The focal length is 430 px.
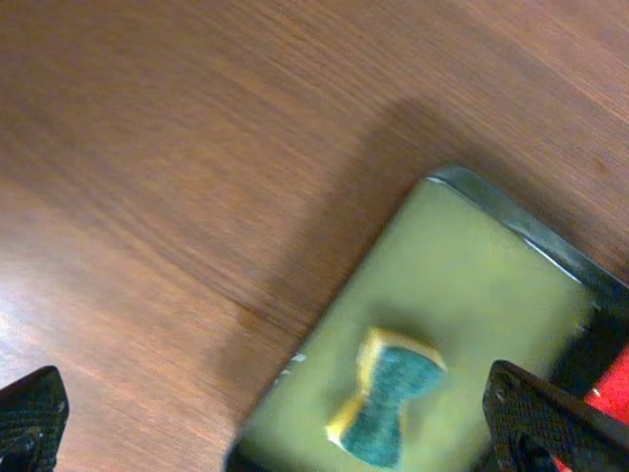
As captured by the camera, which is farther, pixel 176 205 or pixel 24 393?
pixel 176 205

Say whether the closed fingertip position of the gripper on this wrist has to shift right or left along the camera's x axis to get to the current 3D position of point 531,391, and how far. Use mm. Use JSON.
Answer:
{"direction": "right", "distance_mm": 49}

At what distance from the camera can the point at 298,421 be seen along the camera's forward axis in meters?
0.329

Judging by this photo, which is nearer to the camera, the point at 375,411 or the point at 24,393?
the point at 24,393

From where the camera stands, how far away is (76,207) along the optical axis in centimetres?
29.6

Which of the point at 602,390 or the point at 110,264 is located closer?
the point at 110,264

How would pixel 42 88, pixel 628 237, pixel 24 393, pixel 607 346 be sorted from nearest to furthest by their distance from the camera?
pixel 24 393 < pixel 42 88 < pixel 607 346 < pixel 628 237

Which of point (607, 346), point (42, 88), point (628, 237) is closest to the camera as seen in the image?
point (42, 88)

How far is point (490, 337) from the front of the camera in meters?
0.337

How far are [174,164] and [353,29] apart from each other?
0.159 m

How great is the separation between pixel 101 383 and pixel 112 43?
0.250m

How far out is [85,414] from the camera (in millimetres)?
314

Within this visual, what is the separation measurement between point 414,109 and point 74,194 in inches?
10.02

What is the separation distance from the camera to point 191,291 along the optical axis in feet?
1.023

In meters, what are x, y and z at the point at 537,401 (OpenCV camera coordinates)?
(0.041, 0.030, 0.081)

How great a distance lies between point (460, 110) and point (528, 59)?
0.200ft

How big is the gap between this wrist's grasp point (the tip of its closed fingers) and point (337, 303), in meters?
0.228

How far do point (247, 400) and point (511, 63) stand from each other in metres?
0.318

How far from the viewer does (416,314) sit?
0.328 metres

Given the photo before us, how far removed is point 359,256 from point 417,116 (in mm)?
110

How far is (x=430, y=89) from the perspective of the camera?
1.029 ft

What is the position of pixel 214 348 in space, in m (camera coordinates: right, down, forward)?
(-0.077, 0.085, 0.319)

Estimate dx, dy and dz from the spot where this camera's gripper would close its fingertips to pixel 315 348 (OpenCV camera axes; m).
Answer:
(0.009, 0.051, 0.228)

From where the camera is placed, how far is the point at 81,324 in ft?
1.003

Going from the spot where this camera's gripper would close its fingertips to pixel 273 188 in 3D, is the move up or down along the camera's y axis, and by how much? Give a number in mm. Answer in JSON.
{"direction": "up", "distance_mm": 69}

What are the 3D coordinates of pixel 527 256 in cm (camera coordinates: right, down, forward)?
(15.8, 1.5, 33.0)

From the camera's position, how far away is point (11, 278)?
0.296 meters
